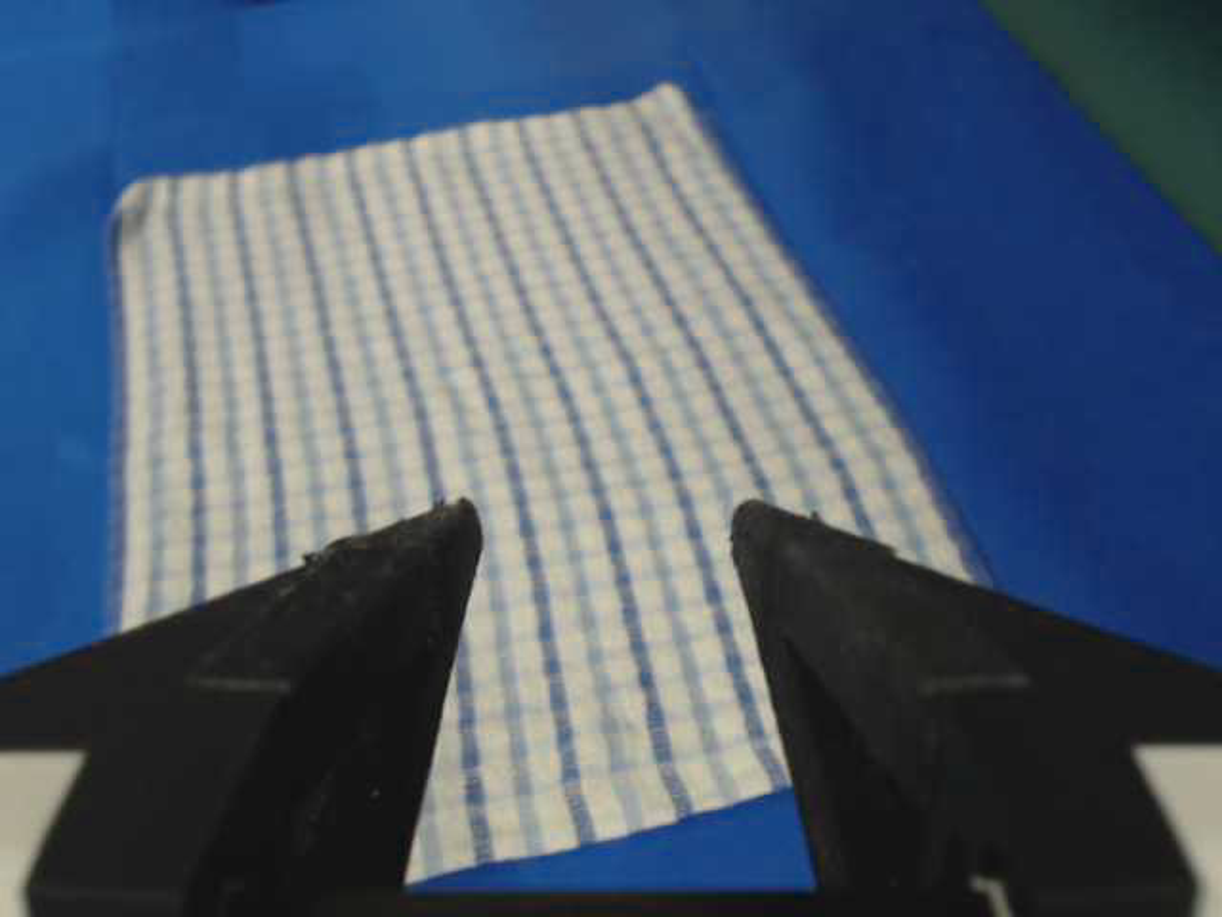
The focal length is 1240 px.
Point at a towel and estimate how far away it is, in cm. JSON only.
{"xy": [478, 381], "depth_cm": 46.9}
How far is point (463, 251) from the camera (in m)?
0.524
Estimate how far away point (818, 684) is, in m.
0.127
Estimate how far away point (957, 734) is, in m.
0.081
